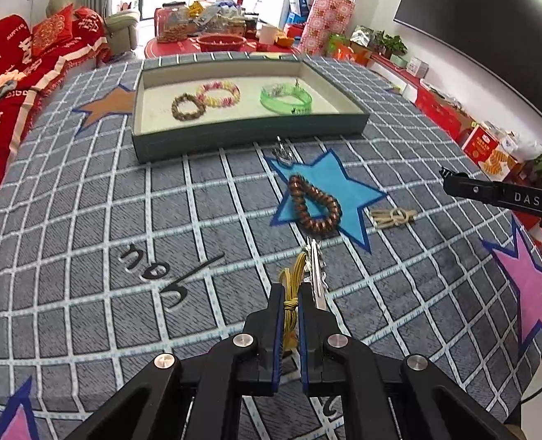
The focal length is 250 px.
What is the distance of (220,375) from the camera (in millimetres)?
62

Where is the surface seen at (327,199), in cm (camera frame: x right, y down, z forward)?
(4.9, -1.8, 21.8)

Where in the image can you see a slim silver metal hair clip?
(316,273)

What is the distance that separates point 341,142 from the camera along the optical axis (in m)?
0.304

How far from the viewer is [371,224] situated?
227 millimetres

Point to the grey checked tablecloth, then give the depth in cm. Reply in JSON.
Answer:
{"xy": [82, 231], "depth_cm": 17.8}

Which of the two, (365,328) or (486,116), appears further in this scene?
(486,116)

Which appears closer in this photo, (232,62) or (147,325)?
(147,325)

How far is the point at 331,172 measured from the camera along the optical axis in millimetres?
263

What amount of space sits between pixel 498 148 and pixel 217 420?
156.6 cm

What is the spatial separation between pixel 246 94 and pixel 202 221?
0.779 ft

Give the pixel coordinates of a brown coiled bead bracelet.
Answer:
(315,210)

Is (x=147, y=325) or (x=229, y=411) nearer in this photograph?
(x=229, y=411)

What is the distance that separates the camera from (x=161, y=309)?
154mm

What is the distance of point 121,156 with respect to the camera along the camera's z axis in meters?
0.238

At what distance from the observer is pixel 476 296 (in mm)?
188

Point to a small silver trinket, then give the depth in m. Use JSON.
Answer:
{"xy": [283, 150], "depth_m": 0.271}

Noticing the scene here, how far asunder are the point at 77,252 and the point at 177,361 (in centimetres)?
16.4

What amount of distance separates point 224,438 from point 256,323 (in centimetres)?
5.2

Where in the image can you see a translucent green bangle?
(285, 97)

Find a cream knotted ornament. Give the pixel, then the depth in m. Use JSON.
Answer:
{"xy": [394, 217], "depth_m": 0.233}

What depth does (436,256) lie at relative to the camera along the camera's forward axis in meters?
0.212

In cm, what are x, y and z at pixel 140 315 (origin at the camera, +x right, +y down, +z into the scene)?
(-9.0, 6.4, 14.8)
